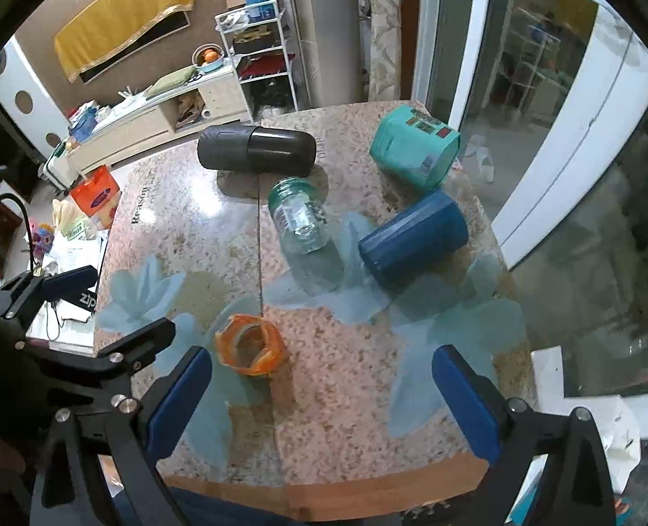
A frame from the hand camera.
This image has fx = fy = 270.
[INFO] the black-and-grey flask at (257, 149) depth beyond the teal tub at (414, 146): 5.7 centimeters
[INFO] distance the green lid at (292, 185) to the black-and-grey flask at (257, 149): 9.7 centimeters
[INFO] proximity winner the point at (466, 278) vs the point at (284, 456): the point at (284, 456)
[INFO] distance the point at (466, 278) to the point at (284, 456): 30.8 centimeters
[INFO] farther one between the green lid at (292, 185) and the point at (393, 52): the point at (393, 52)
